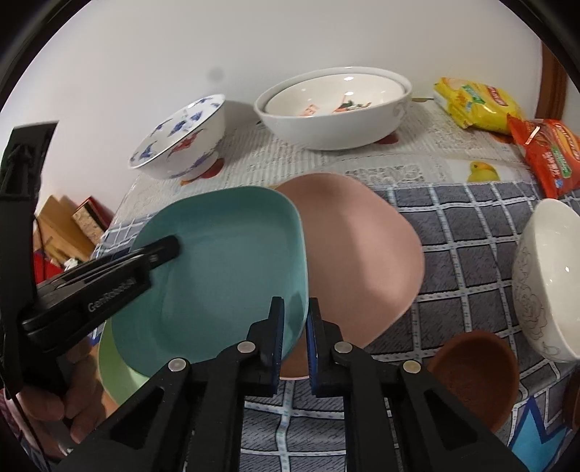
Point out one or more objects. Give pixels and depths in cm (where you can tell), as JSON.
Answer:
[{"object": "white bowl", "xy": [547, 276]}, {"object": "pink plate", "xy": [359, 253], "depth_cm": 16.2}, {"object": "green plate", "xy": [116, 370]}, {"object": "teal plate", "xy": [225, 268], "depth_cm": 15.6}, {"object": "blue-crane bowl", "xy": [181, 141], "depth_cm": 22.0}]

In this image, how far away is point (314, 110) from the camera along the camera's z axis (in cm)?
29.0

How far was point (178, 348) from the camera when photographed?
13.1 cm

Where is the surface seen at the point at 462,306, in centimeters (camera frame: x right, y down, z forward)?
(12.0, 4.2, 12.4)

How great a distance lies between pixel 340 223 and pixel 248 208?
74mm

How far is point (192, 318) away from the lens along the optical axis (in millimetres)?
142

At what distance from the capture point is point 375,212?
15.8 cm

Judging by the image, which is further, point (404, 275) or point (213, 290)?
point (213, 290)

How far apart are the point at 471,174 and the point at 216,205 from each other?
250 mm

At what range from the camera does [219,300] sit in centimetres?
14.6

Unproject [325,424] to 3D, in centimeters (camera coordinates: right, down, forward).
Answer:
(1.9, 10.8, 10.4)

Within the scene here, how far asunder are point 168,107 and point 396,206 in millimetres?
430

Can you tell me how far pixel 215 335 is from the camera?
0.134m

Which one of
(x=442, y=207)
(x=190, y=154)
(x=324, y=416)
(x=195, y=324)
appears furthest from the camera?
(x=190, y=154)

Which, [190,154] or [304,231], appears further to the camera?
[190,154]

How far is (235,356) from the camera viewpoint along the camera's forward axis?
70 mm

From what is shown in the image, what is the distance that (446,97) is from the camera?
0.219m

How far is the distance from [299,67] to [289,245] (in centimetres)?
31.4
